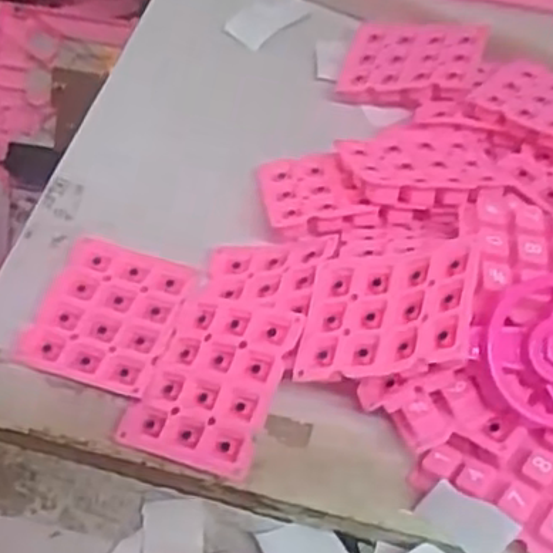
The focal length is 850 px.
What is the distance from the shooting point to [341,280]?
29.6 cm

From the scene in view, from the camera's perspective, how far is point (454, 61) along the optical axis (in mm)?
385

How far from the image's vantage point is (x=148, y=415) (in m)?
0.29

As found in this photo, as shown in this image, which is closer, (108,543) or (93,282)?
(108,543)

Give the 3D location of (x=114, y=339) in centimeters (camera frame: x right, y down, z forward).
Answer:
(-5.8, 2.3, 30.9)

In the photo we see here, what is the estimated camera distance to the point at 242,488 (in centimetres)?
28.3

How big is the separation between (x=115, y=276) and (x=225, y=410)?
0.252ft

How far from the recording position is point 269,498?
28.3 cm

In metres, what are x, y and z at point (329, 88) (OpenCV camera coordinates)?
(0.024, -0.083, 0.397)

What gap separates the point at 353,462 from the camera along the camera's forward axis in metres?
0.29

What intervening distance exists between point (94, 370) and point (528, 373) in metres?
0.15

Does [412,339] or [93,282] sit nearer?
[412,339]

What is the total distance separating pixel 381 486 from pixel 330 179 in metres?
0.13

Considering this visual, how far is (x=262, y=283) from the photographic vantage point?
318 mm

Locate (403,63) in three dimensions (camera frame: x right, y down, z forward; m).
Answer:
(0.057, -0.094, 0.395)

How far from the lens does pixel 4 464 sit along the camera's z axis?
11.96 inches

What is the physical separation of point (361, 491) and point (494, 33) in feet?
0.74

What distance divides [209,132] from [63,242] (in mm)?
114

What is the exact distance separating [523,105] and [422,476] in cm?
16.4

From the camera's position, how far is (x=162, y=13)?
43.2 cm
